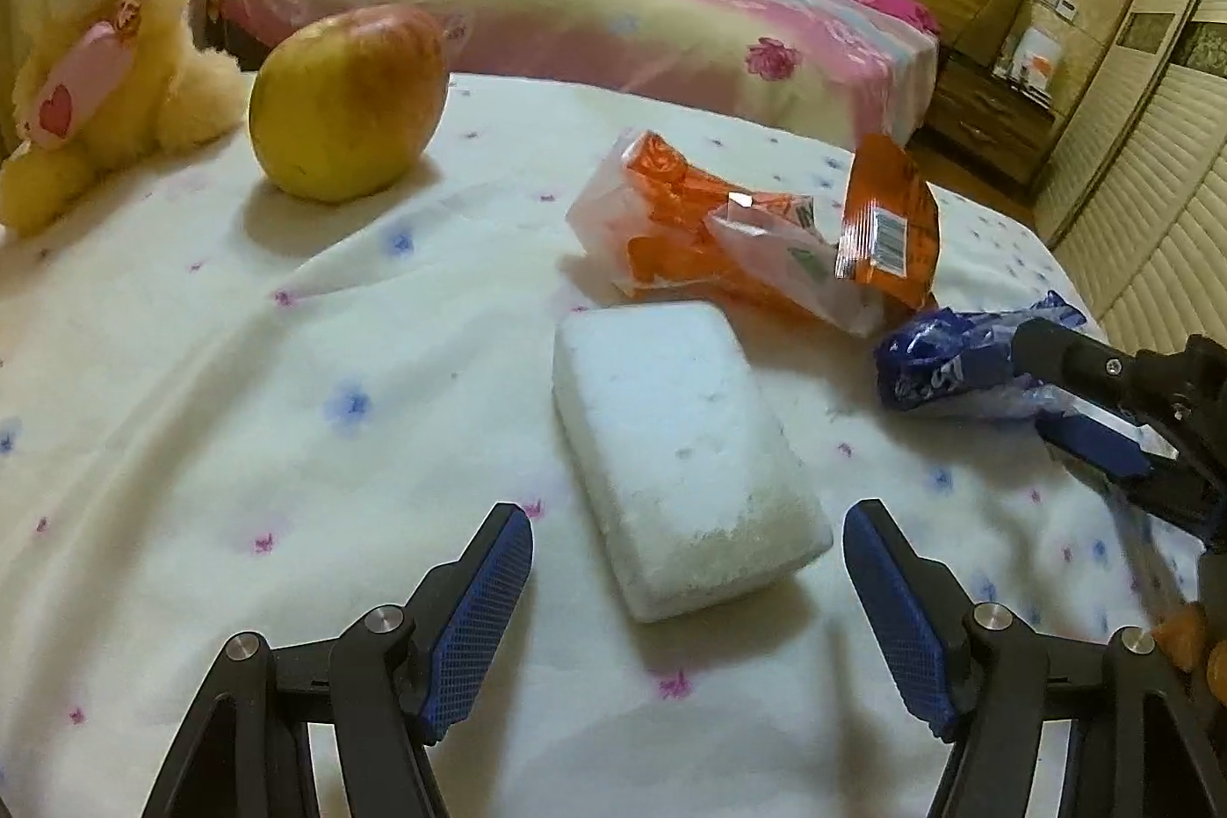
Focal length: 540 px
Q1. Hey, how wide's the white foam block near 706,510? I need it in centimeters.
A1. Best guess: 4.9 cm.

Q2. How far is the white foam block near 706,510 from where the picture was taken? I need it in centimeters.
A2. The camera is 11.6 cm from the white foam block near 706,510.

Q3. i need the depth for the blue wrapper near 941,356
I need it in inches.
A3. It's about 6.7 in away.

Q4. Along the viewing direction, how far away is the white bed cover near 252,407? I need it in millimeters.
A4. Depth: 120 mm.

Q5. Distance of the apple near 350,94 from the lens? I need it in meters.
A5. About 0.150 m.

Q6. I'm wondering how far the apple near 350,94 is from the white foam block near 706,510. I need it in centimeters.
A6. Roughly 18.5 cm in a straight line.

